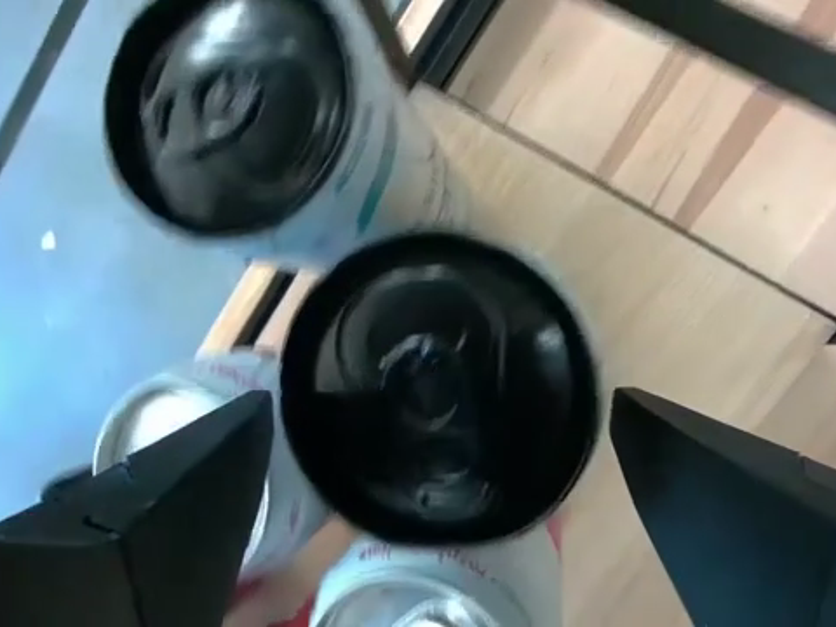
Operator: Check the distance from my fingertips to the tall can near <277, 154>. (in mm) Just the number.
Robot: 58
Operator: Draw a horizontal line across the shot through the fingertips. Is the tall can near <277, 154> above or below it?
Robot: above
